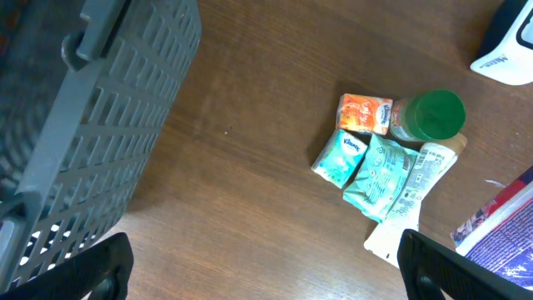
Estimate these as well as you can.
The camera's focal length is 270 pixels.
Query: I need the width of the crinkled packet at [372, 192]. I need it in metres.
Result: 0.064 m
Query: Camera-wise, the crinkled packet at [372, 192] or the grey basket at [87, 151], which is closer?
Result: the grey basket
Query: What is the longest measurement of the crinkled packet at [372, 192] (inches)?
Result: 4.4 in
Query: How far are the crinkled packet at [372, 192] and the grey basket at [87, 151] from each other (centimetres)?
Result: 34.2 cm
